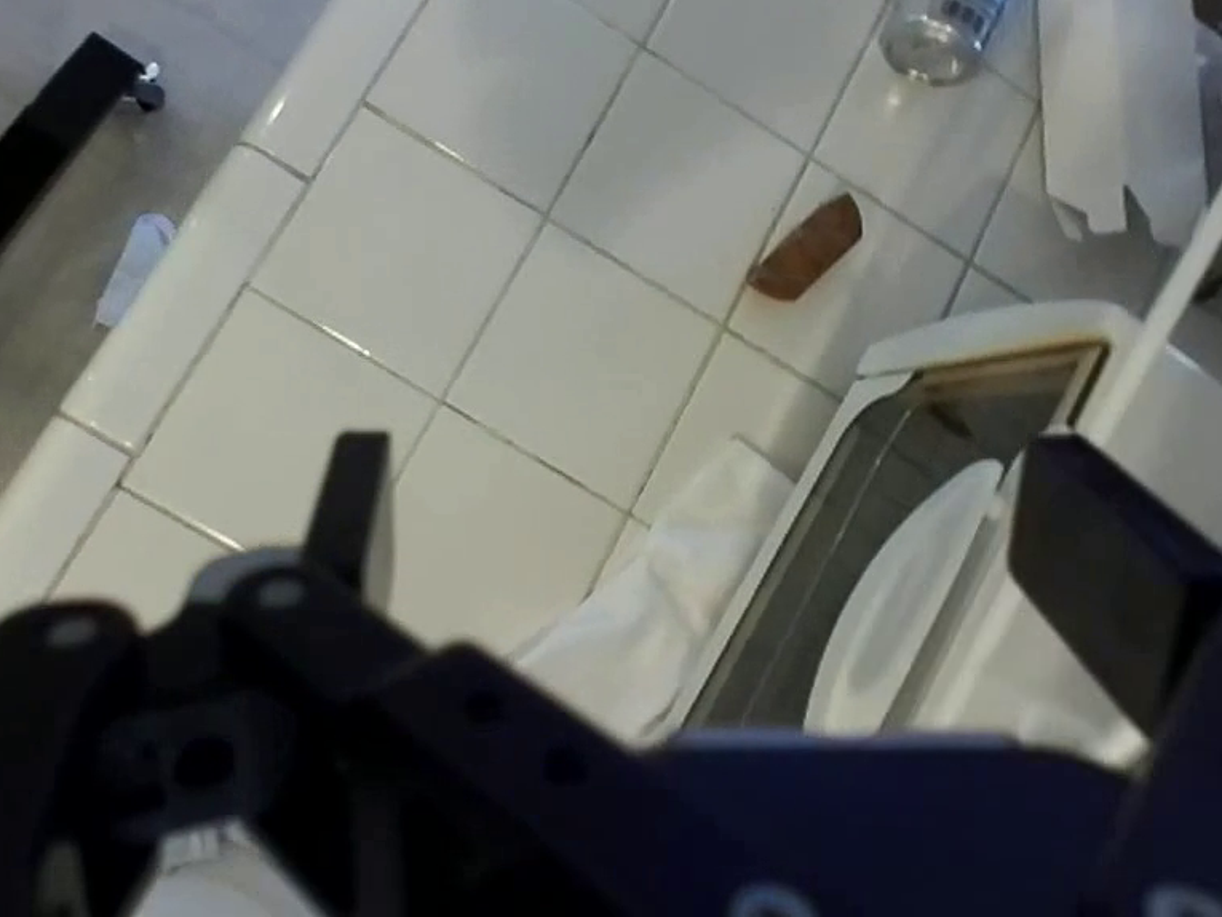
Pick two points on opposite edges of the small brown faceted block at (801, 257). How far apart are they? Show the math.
True span ≈ 6.8 cm
Edges: (764, 293), (857, 206)
Span in pixels = √((857 − 764)² + (293 − 206)²) = 127 px
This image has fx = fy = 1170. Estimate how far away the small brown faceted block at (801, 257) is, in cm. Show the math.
Depth = focal length × true span / span in pixels = 1170 × 6.8 / 127 = 62.6 cm
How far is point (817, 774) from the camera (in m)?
0.09
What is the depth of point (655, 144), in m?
0.63
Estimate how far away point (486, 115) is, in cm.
60.7
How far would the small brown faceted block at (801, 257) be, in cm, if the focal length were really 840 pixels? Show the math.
Depth = focal length × true span / span in pixels = 840 × 6.8 / 127 = 45.0 cm
